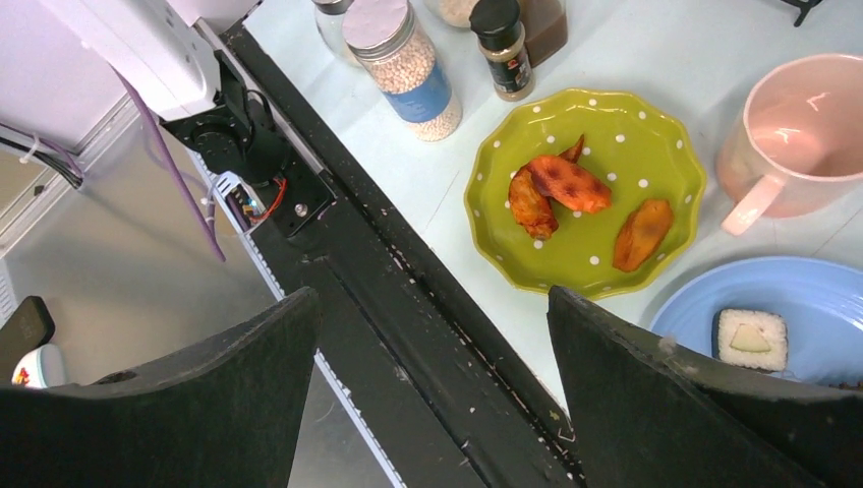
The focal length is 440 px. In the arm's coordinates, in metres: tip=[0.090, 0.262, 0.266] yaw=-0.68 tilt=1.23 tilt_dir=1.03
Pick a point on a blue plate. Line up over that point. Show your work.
Blue plate: pixel (804, 289)
Spot straight below the gripper: (541, 351)
Error right in the image ≈ 0.191 m
Error up in the image ≈ 0.037 m
Image right, in the arm's axes = (cos(yaw), sin(yaw)) = (cos(-0.68), sin(-0.68)) = (0.778, -0.629)
Image up, in the arm's axes = (-sin(yaw), cos(yaw)) = (0.629, 0.778)
Move = error right × image right + error up × image up = 0.191 × (0.778, -0.629) + 0.037 × (0.629, 0.778) = (0.172, -0.091) m
Goal = tip + move = (0.090, 0.262) + (0.172, -0.091) = (0.262, 0.171) m
Length of the move = √(0.172² + (-0.091)²) = 0.195 m
Lined up to begin with (within 0.02 m)? 0.195 ≥ 0.02, so no
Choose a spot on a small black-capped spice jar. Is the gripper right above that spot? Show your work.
Small black-capped spice jar: pixel (496, 25)
Spot straight below the gripper: (541, 351)
Error right in the image ≈ -0.001 m
Error up in the image ≈ 0.244 m
Image right, in the arm's axes = (cos(yaw), sin(yaw)) = (cos(-0.68), sin(-0.68)) = (0.778, -0.629)
Image up, in the arm's axes = (-sin(yaw), cos(yaw)) = (0.629, 0.778)
Move = error right × image right + error up × image up = -0.001 × (0.778, -0.629) + 0.244 × (0.629, 0.778) = (0.153, 0.190) m
Goal = tip + move = (0.090, 0.262) + (0.153, 0.190) = (0.243, 0.452) m
Length of the move = √(0.153² + 0.190²) = 0.244 m
Lined up (within 0.02 m)? 0.244 ≥ 0.02, so no
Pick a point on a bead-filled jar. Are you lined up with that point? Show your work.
Bead-filled jar: pixel (391, 45)
Spot straight below the gripper: (541, 351)
Error right in the image ≈ -0.073 m
Error up in the image ≈ 0.215 m
Image right, in the arm's axes = (cos(yaw), sin(yaw)) = (cos(-0.68), sin(-0.68)) = (0.778, -0.629)
Image up, in the arm's axes = (-sin(yaw), cos(yaw)) = (0.629, 0.778)
Move = error right × image right + error up × image up = -0.073 × (0.778, -0.629) + 0.215 × (0.629, 0.778) = (0.078, 0.213) m
Goal = tip + move = (0.090, 0.262) + (0.078, 0.213) = (0.168, 0.475) m
Length of the move = √(0.078² + 0.213²) = 0.227 m
Lined up (within 0.02 m)? 0.227 ≥ 0.02, so no
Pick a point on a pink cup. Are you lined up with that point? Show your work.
Pink cup: pixel (783, 175)
Spot straight below the gripper: (541, 351)
Error right in the image ≈ 0.169 m
Error up in the image ≈ 0.097 m
Image right, in the arm's axes = (cos(yaw), sin(yaw)) = (cos(-0.68), sin(-0.68)) = (0.778, -0.629)
Image up, in the arm's axes = (-sin(yaw), cos(yaw)) = (0.629, 0.778)
Move = error right × image right + error up × image up = 0.169 × (0.778, -0.629) + 0.097 × (0.629, 0.778) = (0.192, -0.031) m
Goal = tip + move = (0.090, 0.262) + (0.192, -0.031) = (0.282, 0.231) m
Length of the move = √(0.192² + (-0.031)²) = 0.194 m
Lined up (within 0.02 m)? 0.194 ≥ 0.02, so no
